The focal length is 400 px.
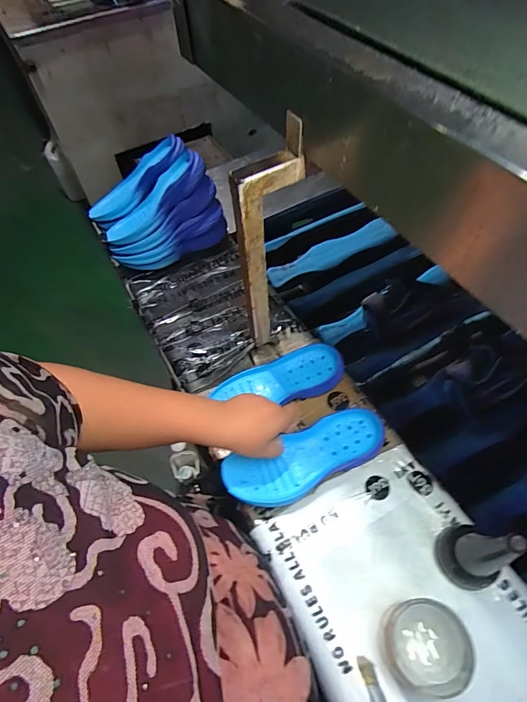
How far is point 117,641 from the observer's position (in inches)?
8.17

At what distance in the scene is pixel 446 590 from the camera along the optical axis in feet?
1.546

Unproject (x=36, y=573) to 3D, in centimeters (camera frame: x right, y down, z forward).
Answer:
(-11.0, 10.7, 19.3)

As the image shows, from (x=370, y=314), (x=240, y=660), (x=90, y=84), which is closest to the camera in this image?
(x=240, y=660)

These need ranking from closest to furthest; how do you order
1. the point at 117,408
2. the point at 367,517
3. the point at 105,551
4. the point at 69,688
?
the point at 69,688
the point at 105,551
the point at 117,408
the point at 367,517

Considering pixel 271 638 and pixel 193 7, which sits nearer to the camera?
pixel 271 638

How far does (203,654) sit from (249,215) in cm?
37.9

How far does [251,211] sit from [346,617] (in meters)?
0.471

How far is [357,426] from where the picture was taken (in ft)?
1.859

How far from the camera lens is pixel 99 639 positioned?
201 millimetres

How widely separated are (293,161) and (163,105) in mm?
1288

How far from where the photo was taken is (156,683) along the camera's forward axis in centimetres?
21.3

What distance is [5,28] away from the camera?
3.829 ft

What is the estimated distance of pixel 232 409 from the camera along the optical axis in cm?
49.5

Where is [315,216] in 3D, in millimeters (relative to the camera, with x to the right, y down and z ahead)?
(119, -310, 924)

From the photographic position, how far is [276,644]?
0.343 m

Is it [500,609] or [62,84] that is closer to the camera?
[500,609]

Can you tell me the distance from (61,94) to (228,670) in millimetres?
1572

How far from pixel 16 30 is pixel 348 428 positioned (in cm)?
147.3

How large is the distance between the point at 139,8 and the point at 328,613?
5.205 feet

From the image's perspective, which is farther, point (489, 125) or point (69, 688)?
point (489, 125)

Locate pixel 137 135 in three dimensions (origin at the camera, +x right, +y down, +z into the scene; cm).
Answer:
(-49.1, -84.3, 156.3)

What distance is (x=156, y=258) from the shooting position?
0.756 metres
